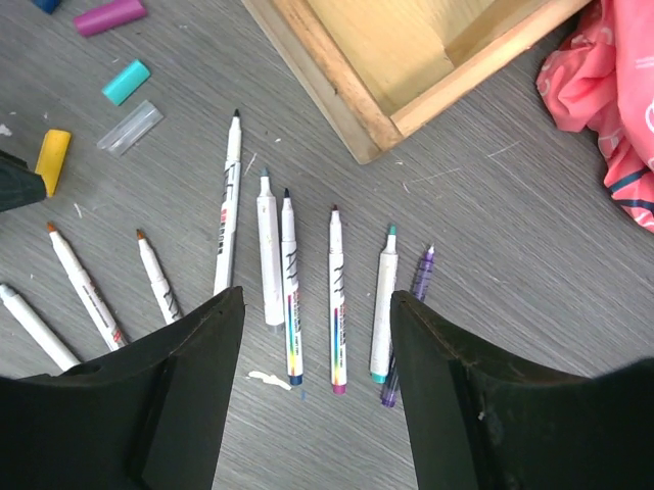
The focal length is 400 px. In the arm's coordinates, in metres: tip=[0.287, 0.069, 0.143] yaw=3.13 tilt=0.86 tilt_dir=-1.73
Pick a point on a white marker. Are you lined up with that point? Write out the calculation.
White marker: pixel (380, 356)
Spot straight below the gripper: (288, 272)
Gap right in the picture ≈ 0.066 m
Gap up in the picture ≈ -0.061 m
Picture right, in the arm's axes = (cos(yaw), sin(yaw)) = (cos(3.13), sin(3.13)) = (-1.000, 0.012)
Picture up, in the arm's axes = (-sin(yaw), cos(yaw)) = (-0.012, -1.000)
Move = gap right × picture right + gap up × picture up = 0.066 × (-1.000, 0.012) + (-0.061) × (-0.012, -1.000) = (-0.065, 0.062) m
New position = tip + move = (0.287, 0.069) + (-0.065, 0.062) = (0.222, 0.131) m
Length of the move = √((-0.065)² + 0.062²) = 0.090 m
Lined up (within 0.02 m)? 0.090 ≥ 0.02, so no
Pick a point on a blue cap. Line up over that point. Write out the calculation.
Blue cap: pixel (121, 87)
Spot straight below the gripper: (288, 272)
Gap right in the picture ≈ -0.104 m
Gap up in the picture ≈ 0.117 m
Picture right, in the arm's axes = (cos(yaw), sin(yaw)) = (cos(3.13), sin(3.13)) = (-1.000, 0.012)
Picture up, in the arm's axes = (-sin(yaw), cos(yaw)) = (-0.012, -1.000)
Move = gap right × picture right + gap up × picture up = -0.104 × (-1.000, 0.012) + 0.117 × (-0.012, -1.000) = (0.103, -0.118) m
New position = tip + move = (0.287, 0.069) + (0.103, -0.118) = (0.390, -0.049) m
Length of the move = √(0.103² + (-0.118)²) = 0.157 m
Lined up to begin with (within 0.02 m)? 0.157 ≥ 0.02, so no
